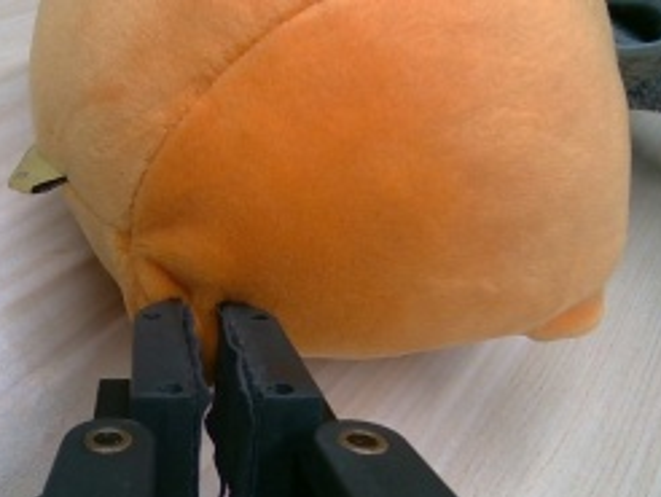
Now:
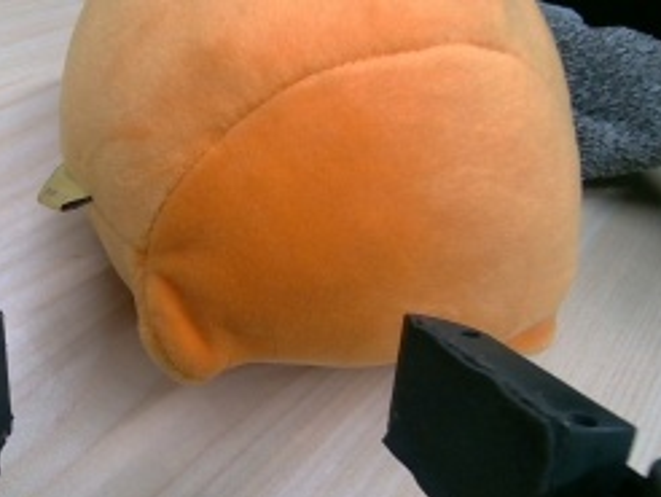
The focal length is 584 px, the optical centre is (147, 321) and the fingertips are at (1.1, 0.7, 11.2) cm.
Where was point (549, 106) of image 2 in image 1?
[595, 35]
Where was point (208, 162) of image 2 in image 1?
[193, 119]
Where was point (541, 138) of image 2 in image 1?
[588, 74]
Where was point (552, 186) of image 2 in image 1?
[602, 133]
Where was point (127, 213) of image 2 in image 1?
[105, 189]
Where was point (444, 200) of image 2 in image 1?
[478, 150]
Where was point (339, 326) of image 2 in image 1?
[356, 309]
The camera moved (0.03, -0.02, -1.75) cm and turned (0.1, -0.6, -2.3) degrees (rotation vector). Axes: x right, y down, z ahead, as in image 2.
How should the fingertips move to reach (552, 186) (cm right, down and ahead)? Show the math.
Same point in image 1: (602, 133)
Lens distortion: small
With the camera's turn undone = (602, 133) rotated by (-0.1, 0.6, 2.3) degrees = (619, 151)
Parallax in x = 619 − 552 = 67 px
Pixels from centre = 619 − 147 = 472 px
Depth = (focal length × move right − pixels from centre × move ahead) / parallax = (584 × 0.03 − 472 × (-1.75)) / 67 = (17.52 − (-826)) / 67 = 843.52 / 67 = 12.6 cm
Right of the camera = (x − centre x) × depth / focal length = (552 − 147) × 12.6 / 584 = 8.7 cm
Down from the camera = (y − centre y) × depth / focal length = (186 − 321) × 12.6 / 584 = -2.9 cm
From the fingertips = (right, down, depth) − fingertips = (8.7, -2.9, 12.6) − (1.1, 0.7, 11.2) = (7.6, -3.6, 1.4) cm
Is that point where the fingertips would close? no
